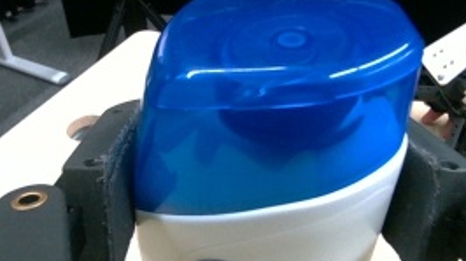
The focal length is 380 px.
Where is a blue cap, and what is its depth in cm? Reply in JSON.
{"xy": [282, 76], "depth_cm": 6.1}
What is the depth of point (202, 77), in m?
0.06
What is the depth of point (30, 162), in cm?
43.1
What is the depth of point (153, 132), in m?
0.07
